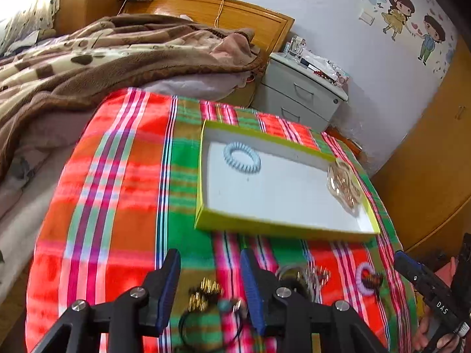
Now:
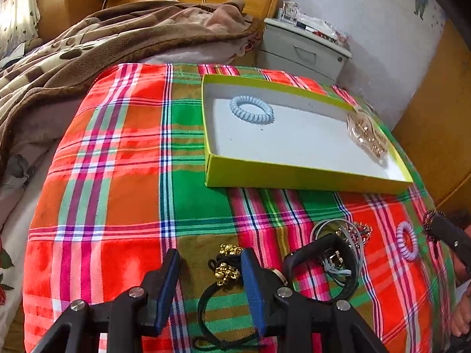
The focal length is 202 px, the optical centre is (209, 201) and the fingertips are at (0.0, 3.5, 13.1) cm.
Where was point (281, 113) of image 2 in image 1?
[268, 163]
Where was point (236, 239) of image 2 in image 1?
[214, 275]
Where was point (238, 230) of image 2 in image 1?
[217, 267]
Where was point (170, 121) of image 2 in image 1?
[170, 161]
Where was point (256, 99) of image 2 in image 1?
[248, 147]
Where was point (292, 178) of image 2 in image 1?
[267, 227]
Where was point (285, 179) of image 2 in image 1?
[260, 228]
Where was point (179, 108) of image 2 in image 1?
[179, 148]
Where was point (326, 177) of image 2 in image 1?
[296, 230]
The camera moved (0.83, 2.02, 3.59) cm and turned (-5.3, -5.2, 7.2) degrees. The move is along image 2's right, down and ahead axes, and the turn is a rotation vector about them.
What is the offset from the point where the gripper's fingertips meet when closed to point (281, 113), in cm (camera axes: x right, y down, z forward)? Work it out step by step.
In image 1: (268, 163)
Lens distortion: too large to triangulate
Estimated depth ≈ 23.2 cm
Right of the camera ≈ 9.3 cm
Down from the camera ≈ -11.5 cm
From the fingertips = (right, down, depth) - fingertips = (9.3, -11.5, 23.2) - (0.0, 3.5, 13.1) = (9.3, -15.0, 10.1) cm
Between the fingers? no
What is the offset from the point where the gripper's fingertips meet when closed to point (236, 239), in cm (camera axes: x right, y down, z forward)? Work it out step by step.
In image 1: (214, 275)
Lens distortion: too large to triangulate
Estimated depth ≈ 13.7 cm
Right of the camera = (x - centre x) × depth / focal length = (236 - 209) × 13.7 / 202 = 1.8 cm
Down from the camera = (y - centre y) × depth / focal length = (239 - 201) × 13.7 / 202 = 2.6 cm
From the fingertips = (right, down, depth) - fingertips = (1.8, 2.6, 13.7) - (0.0, 3.5, 13.1) = (1.8, -0.9, 0.6) cm
Between the fingers? maybe
